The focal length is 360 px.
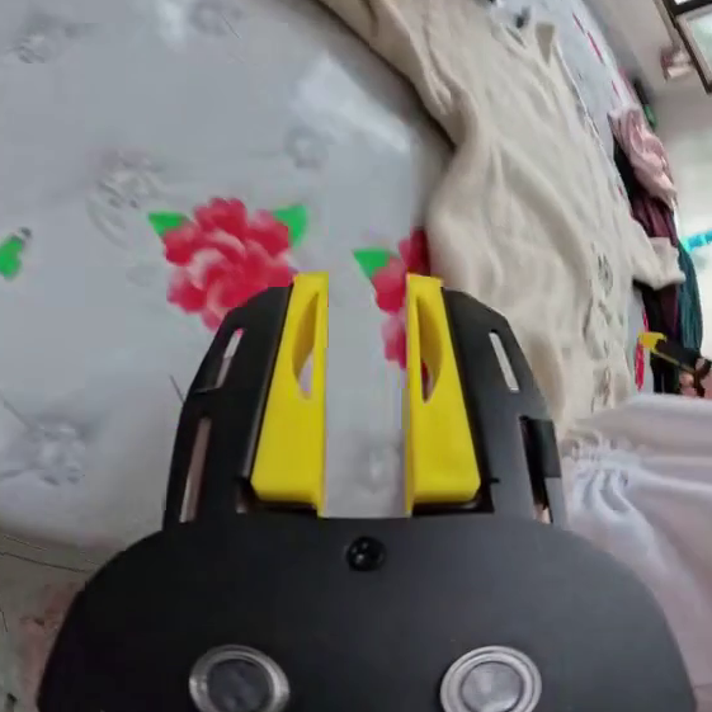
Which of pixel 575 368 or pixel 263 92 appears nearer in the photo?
pixel 263 92

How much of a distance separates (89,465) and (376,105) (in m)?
0.332

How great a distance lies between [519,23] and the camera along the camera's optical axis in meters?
0.438

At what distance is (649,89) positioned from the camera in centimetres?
138.2

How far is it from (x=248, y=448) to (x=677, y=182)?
8.622 feet

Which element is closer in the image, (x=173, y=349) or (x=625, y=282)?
(x=173, y=349)

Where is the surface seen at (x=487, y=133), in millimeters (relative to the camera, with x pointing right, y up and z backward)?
(141, 230, -308)

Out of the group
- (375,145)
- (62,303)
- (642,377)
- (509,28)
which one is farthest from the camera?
(642,377)

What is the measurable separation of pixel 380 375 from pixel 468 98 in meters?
0.269

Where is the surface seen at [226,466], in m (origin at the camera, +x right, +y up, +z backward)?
(-0.027, -0.024, -0.071)

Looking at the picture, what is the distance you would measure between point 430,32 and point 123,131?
1.136 ft

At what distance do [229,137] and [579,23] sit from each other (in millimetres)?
1504

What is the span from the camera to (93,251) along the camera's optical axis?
0.508ft

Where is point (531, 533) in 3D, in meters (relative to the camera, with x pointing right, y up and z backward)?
(0.029, -0.032, -0.055)

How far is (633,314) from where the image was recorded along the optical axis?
2.344 ft

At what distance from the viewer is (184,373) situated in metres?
0.186

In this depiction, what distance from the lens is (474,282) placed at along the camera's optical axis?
28.8cm

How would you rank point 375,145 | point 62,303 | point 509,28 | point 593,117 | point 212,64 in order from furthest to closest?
point 593,117, point 509,28, point 375,145, point 212,64, point 62,303

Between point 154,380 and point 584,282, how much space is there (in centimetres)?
55.0

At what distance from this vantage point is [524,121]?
39.2 centimetres

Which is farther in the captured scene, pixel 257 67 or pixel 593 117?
pixel 593 117

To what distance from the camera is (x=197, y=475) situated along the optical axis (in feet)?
0.229

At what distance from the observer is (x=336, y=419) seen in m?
0.242
